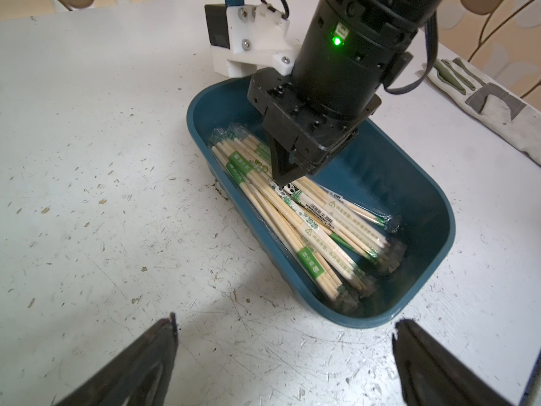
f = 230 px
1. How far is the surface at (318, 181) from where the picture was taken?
~10.8 in
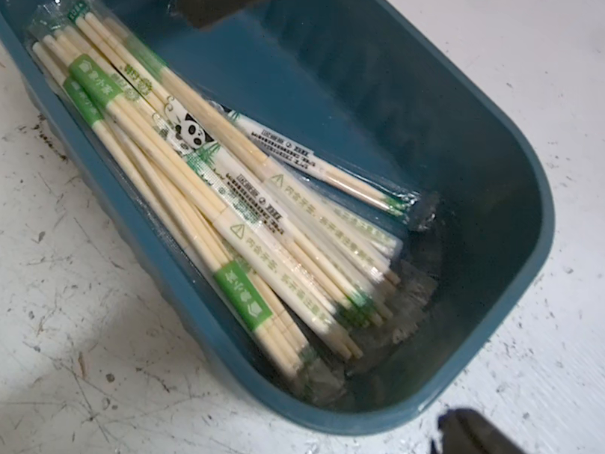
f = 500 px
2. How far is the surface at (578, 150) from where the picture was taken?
~13.7 in
